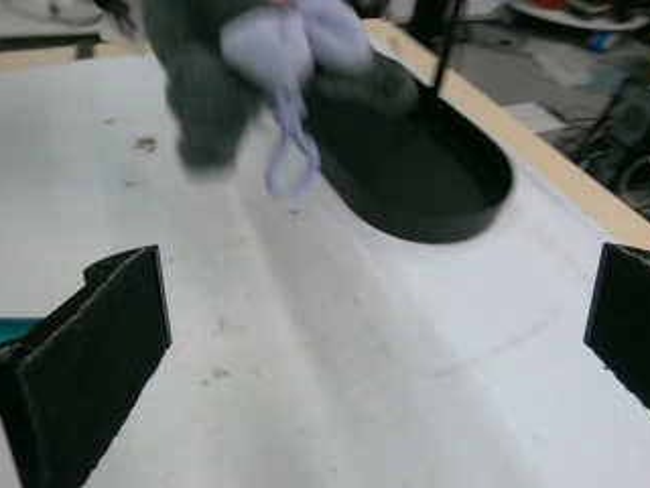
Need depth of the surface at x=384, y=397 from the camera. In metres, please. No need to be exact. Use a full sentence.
Along the camera's viewing axis, the surface at x=384, y=397 is 0.26 m out.
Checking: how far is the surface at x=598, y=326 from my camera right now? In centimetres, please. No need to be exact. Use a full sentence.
Along the camera's viewing axis, the surface at x=598, y=326 is 9 cm out.
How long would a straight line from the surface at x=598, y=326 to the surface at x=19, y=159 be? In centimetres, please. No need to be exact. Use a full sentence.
The direct distance between the surface at x=598, y=326 and the surface at x=19, y=159 works out to 43 cm.
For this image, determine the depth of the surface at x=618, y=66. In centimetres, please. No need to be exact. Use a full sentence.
The camera sees the surface at x=618, y=66 at a depth of 226 cm.
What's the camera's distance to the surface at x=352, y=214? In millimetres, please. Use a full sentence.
Relative to the camera, the surface at x=352, y=214 sits at a depth of 364 mm.
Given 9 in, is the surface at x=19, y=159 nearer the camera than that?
no
